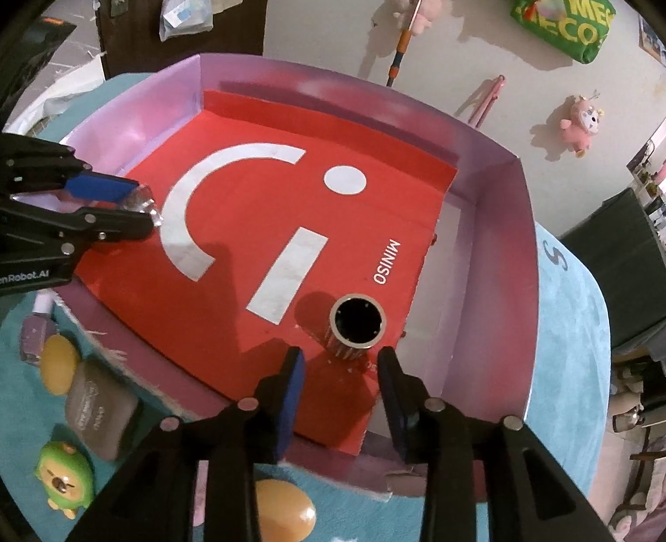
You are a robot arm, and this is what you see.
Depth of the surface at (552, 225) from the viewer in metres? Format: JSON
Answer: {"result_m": 1.023}
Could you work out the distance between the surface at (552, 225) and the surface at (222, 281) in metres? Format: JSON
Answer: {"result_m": 1.495}
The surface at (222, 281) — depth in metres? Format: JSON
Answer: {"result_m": 0.147}
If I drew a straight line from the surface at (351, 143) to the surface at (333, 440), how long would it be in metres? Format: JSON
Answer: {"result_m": 0.210}
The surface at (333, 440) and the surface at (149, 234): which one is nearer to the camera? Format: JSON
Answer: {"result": "surface at (333, 440)"}
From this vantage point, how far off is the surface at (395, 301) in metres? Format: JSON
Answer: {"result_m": 0.155}
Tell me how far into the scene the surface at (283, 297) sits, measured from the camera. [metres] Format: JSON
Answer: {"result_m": 0.147}
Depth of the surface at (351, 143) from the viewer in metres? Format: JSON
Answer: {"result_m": 0.205}
